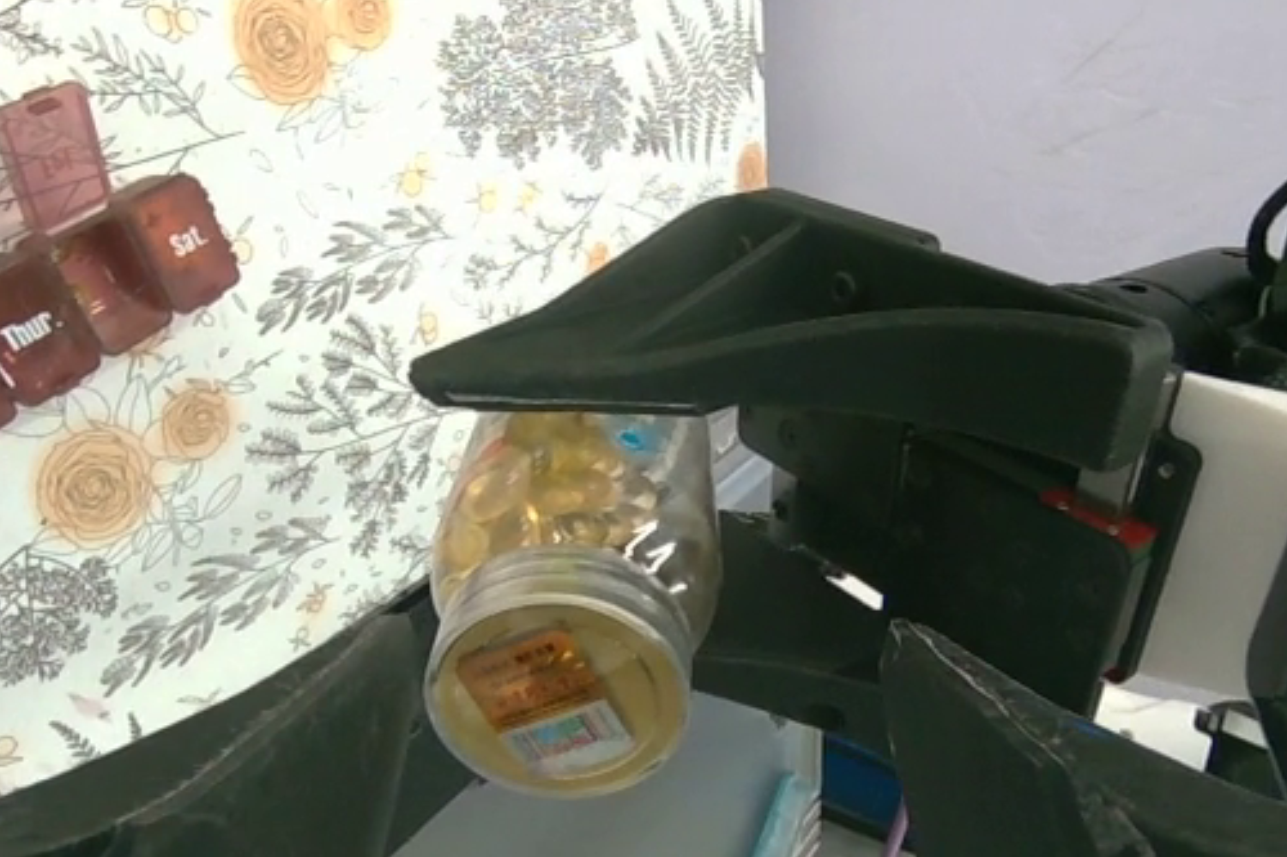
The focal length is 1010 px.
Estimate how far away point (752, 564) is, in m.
0.227
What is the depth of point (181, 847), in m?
0.079
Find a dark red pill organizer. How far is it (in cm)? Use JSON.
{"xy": [3, 333], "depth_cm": 28.2}
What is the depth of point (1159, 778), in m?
0.087
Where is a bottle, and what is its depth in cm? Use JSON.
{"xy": [577, 557], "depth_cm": 14.8}
